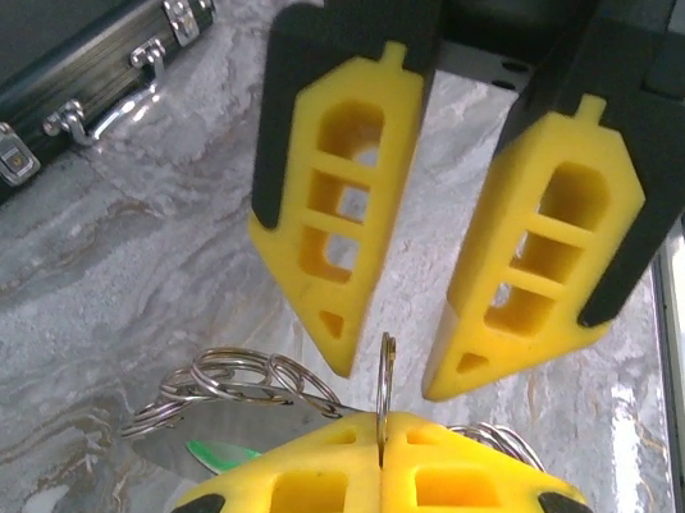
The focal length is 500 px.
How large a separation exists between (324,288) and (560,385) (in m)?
0.205

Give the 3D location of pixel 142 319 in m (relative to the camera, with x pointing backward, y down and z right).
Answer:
(-0.313, 0.038, -0.122)

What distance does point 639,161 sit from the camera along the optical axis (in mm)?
77

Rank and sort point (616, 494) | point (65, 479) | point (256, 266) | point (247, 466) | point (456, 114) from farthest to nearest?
point (456, 114)
point (256, 266)
point (65, 479)
point (616, 494)
point (247, 466)

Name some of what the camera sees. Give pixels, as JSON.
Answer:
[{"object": "keyring", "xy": [386, 375]}]

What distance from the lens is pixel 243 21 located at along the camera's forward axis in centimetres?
52.1

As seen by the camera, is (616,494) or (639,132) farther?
(616,494)

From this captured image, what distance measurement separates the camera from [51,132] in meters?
0.389

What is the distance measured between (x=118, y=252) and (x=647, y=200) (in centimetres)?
33.7

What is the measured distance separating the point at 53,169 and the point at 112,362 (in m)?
0.197

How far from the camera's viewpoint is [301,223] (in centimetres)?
9.3

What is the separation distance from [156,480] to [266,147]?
8.83 inches

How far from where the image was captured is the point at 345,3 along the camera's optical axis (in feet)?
0.257

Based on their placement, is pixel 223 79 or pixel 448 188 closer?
pixel 448 188

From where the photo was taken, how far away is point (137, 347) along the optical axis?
0.989ft

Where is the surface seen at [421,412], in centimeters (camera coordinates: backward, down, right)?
(-25.6, 8.0, 4.1)

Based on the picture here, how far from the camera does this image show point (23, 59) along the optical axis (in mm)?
383

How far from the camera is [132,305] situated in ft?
1.050
